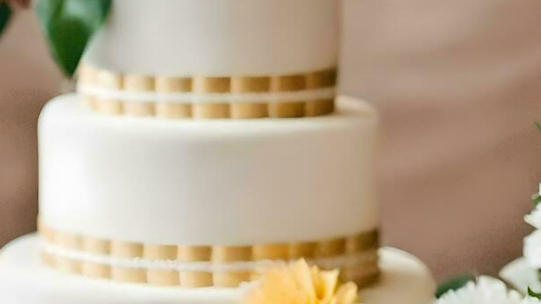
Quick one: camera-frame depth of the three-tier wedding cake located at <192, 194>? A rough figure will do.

Somewhere near 1150 millimetres.

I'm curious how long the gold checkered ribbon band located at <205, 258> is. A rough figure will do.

It comes to about 196 millimetres.

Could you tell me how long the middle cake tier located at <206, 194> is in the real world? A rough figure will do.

Around 195 millimetres, longest side.

